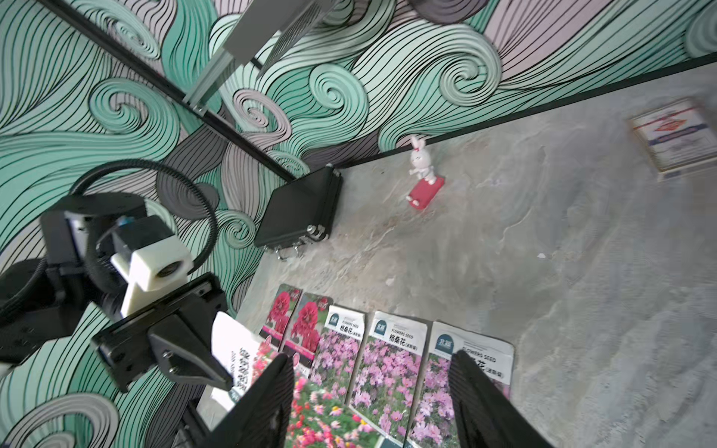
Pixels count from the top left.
(1) Up-down offset from the TCP line to the seed packet seen at (387, 374), per the wrist camera?
a: 29 cm up
b: 29 cm down
Solution: b
(2) Is the target, the seed packet seen at (387, 374), left or right of where the fingers are?
a: left
b: right
Solution: b
(3) How far past the fingertips, in the pointing direction, is the seed packet seen at (387, 374)?
a: 131 cm
b: 37 cm
c: 69 cm
d: 19 cm
Solution: d
